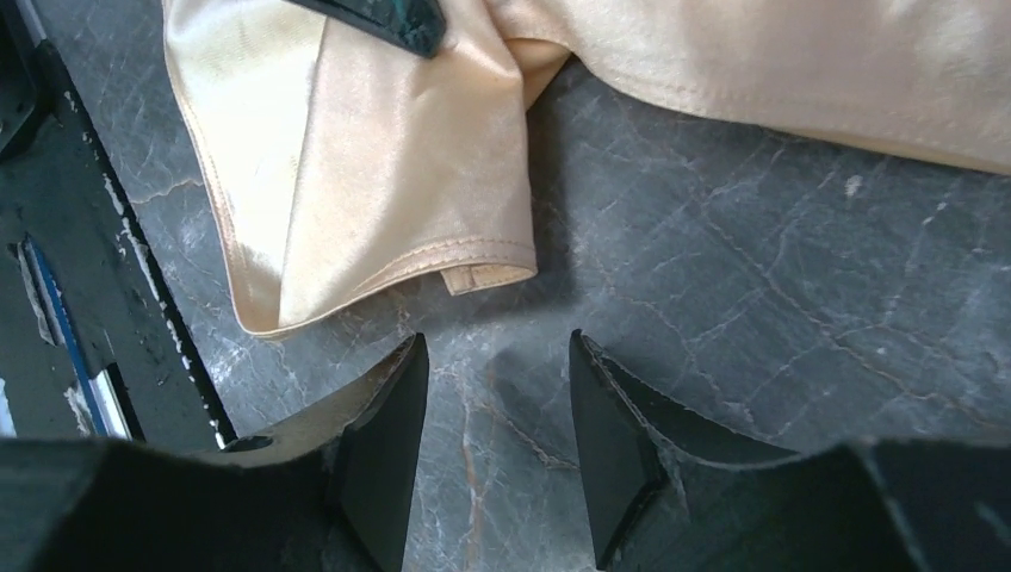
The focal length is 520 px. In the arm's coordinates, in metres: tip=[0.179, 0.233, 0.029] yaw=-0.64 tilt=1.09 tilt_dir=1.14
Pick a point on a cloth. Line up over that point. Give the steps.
Cloth: pixel (359, 140)
Where the gripper would land: (522, 349)
Gap right in the picture ≈ -0.043 m
Gap up in the picture ≈ 0.065 m
Picture right, in the arm's axes = (cos(yaw), sin(yaw)) = (cos(-0.64), sin(-0.64)) = (0.802, -0.597)
Picture up, in the arm's axes = (-sin(yaw), cos(yaw)) = (0.597, 0.802)
Move = gap right × picture right + gap up × picture up = -0.043 × (0.802, -0.597) + 0.065 × (0.597, 0.802) = (0.004, 0.078) m
Goal = tip + move = (0.179, 0.233) + (0.004, 0.078) = (0.183, 0.311) m
Length of the move = √(0.004² + 0.078²) = 0.078 m
Already lined up (within 0.02 m)? 0.078 ≥ 0.02, so no
